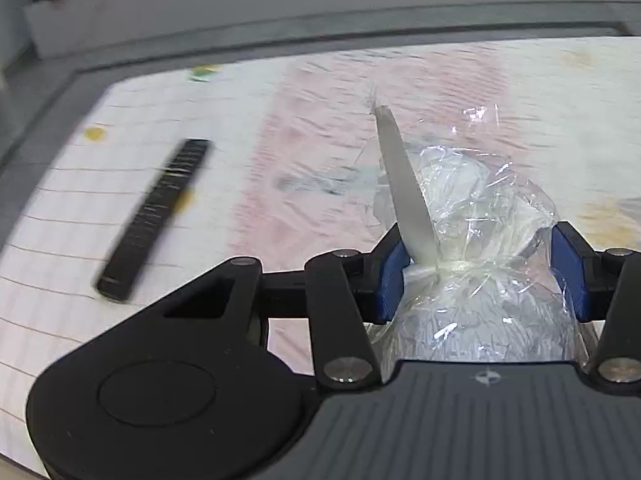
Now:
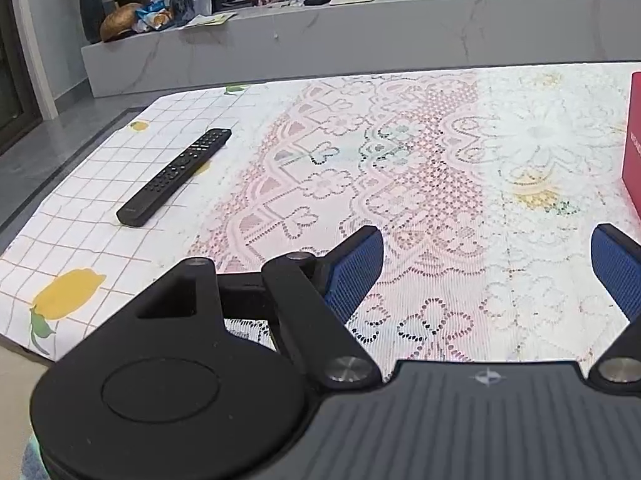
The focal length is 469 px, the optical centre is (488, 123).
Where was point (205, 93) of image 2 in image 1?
[168, 79]
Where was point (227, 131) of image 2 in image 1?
[207, 144]
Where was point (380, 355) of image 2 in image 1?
hidden
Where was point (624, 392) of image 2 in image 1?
on the gripper
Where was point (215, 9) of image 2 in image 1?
out of view
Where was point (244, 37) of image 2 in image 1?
out of view
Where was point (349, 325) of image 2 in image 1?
hidden
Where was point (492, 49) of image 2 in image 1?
out of view
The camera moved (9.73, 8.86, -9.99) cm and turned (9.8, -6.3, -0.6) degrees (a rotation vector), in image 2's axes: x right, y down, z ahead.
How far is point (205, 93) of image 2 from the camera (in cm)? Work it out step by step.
Match in image 1: (168, 79)
Lens distortion: too large to triangulate
Depth by eye ≈ 73.5 cm
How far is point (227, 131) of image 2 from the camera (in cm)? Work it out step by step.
Match in image 1: (207, 144)
Lens distortion: too large to triangulate
Depth by eye ≈ 57.4 cm
